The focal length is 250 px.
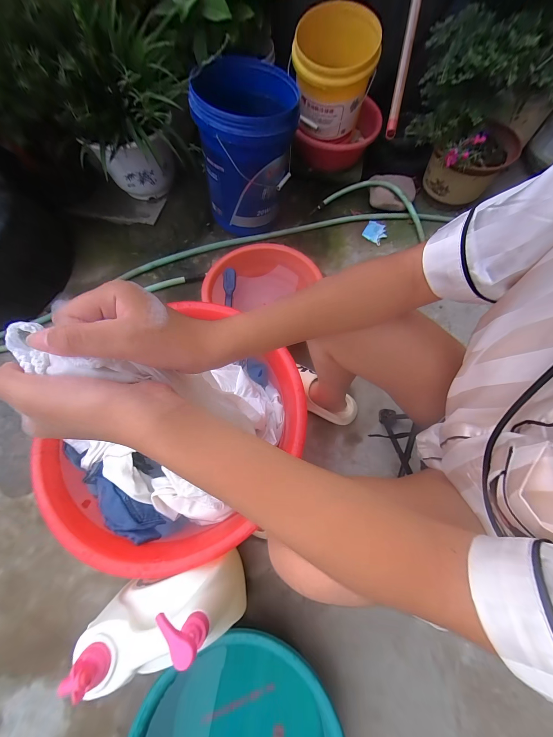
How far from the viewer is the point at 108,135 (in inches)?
30.97

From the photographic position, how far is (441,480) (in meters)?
0.364

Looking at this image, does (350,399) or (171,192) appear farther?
(171,192)

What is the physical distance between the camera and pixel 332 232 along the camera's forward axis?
3.272ft

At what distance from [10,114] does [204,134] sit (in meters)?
0.478

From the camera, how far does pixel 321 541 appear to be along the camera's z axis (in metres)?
0.162

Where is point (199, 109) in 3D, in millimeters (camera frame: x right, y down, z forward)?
(-208, -703, 686)

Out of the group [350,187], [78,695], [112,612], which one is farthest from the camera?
[350,187]

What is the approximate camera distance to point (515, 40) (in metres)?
0.643

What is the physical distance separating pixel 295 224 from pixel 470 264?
94.7 centimetres

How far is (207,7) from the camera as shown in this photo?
0.777 meters

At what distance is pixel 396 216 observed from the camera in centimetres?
101.0

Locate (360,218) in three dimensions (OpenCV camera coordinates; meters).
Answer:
(0.337, -0.599, 1.011)

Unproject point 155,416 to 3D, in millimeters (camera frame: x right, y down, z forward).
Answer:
(-76, 30, 158)

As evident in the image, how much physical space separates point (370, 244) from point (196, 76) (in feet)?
2.384

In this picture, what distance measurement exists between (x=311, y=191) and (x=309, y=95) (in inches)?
10.47

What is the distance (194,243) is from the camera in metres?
0.972

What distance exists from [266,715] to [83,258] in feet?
4.314

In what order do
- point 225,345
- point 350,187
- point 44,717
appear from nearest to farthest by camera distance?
point 225,345 → point 44,717 → point 350,187

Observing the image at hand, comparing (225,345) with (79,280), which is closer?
(225,345)

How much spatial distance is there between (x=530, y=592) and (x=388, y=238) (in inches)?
42.81

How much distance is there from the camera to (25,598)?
1.922 ft

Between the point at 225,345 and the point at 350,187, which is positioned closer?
the point at 225,345
